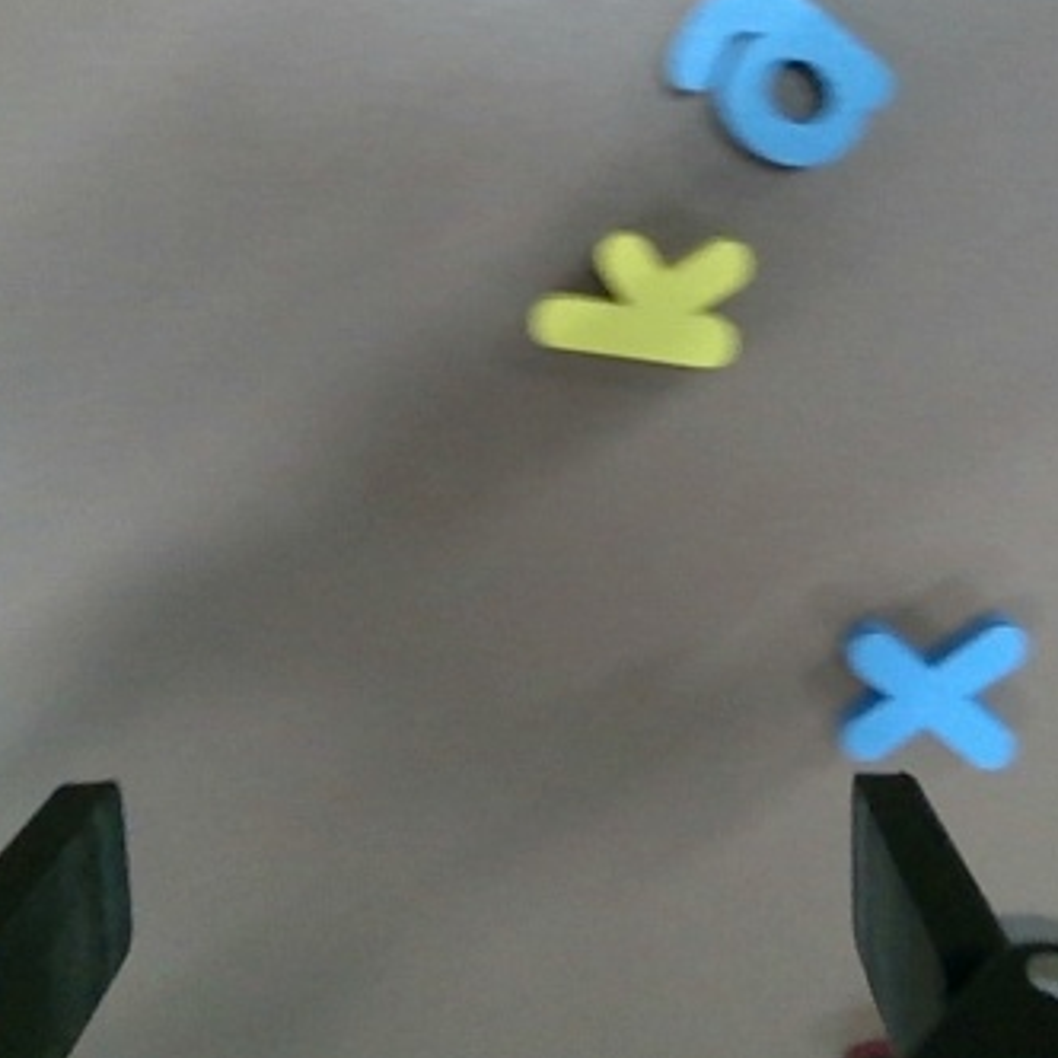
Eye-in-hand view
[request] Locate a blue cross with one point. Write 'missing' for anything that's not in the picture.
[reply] x=935, y=693
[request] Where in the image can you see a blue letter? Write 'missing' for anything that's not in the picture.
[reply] x=782, y=74
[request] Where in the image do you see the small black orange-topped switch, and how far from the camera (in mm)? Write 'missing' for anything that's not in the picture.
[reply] missing
